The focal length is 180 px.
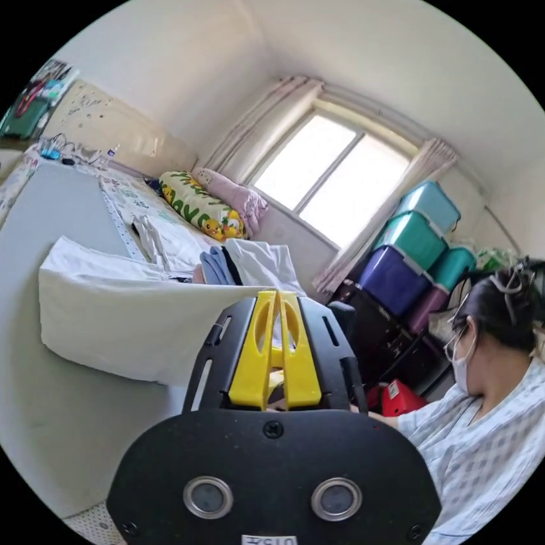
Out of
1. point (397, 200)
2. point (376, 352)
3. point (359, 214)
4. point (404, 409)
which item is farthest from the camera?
point (359, 214)

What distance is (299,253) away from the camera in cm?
172.9

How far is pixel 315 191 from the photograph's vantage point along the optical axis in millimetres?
1896

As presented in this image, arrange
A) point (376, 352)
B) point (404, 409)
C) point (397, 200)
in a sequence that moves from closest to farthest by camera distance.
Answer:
point (404, 409), point (376, 352), point (397, 200)

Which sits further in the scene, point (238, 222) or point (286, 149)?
point (286, 149)

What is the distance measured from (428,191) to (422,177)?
65.4cm

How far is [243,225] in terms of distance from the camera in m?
1.601

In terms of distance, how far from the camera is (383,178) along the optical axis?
5.420ft

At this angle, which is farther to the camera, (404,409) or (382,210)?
(382,210)

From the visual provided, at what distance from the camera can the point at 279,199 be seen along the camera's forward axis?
2047 millimetres

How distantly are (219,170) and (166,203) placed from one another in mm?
864

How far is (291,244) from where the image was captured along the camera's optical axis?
1.754 metres

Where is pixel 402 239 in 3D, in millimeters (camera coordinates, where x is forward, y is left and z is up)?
(951, -816, 221)

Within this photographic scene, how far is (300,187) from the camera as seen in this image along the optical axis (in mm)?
1965

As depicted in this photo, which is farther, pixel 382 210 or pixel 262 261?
pixel 382 210

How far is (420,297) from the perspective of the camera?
3.006ft

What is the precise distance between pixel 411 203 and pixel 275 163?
1.666m

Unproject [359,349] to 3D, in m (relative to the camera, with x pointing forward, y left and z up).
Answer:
(0.972, -0.544, -0.470)

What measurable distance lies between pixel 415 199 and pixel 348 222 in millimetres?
834

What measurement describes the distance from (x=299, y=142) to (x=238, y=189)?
1.281 meters

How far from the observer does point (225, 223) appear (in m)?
1.354

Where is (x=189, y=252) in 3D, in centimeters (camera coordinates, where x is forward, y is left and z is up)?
(68.0, 33.1, 8.5)

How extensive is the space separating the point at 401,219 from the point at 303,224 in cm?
91.6
